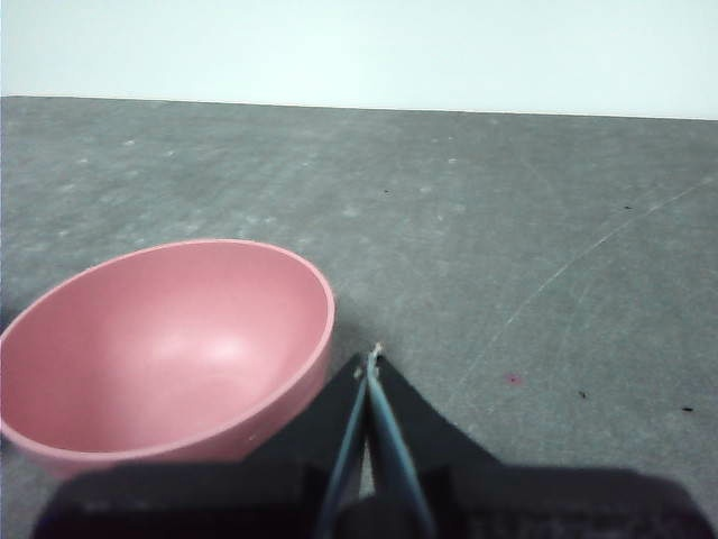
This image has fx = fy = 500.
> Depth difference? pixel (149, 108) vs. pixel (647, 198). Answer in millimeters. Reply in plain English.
The depth offset of pixel (149, 108) relative to pixel (647, 198) is 324 millimeters.
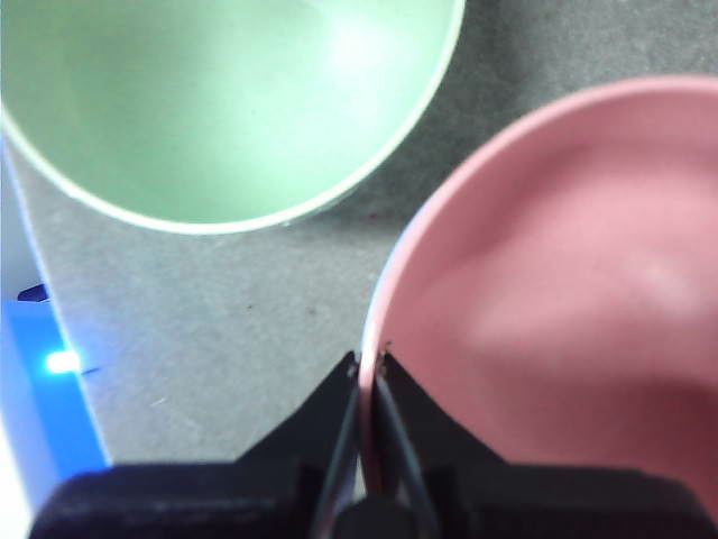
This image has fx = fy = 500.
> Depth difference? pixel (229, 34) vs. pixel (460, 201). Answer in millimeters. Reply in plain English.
The depth offset of pixel (229, 34) relative to pixel (460, 201) is 91 millimeters.
